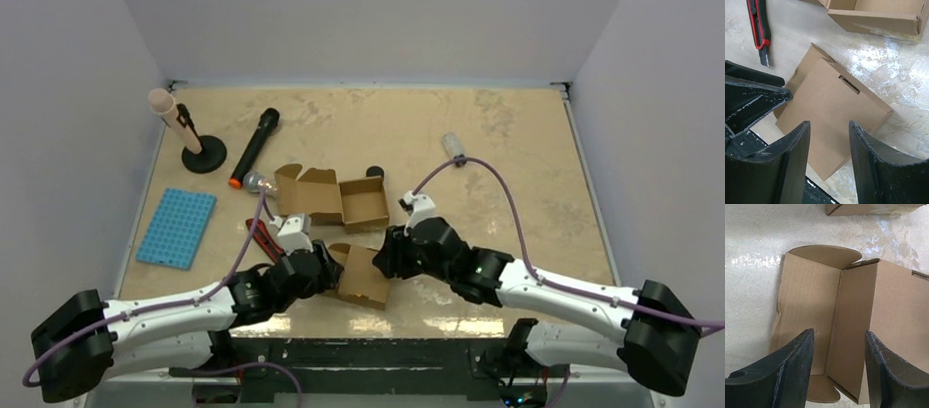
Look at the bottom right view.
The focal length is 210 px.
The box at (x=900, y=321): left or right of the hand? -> right
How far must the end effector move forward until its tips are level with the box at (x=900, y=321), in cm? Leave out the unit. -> 1.9
